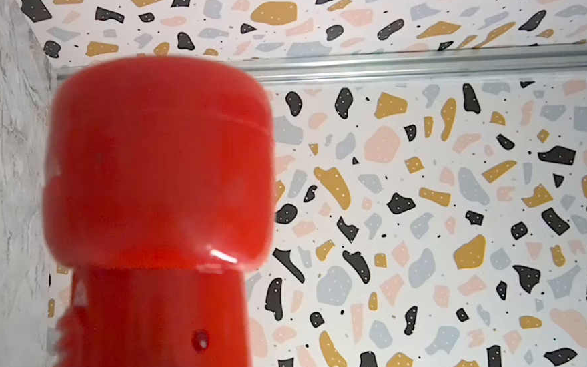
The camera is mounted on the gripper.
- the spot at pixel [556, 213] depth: 89 cm
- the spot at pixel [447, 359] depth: 79 cm
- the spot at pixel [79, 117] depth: 7 cm
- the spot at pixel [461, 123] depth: 86 cm
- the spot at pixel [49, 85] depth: 57 cm
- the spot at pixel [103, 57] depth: 65 cm
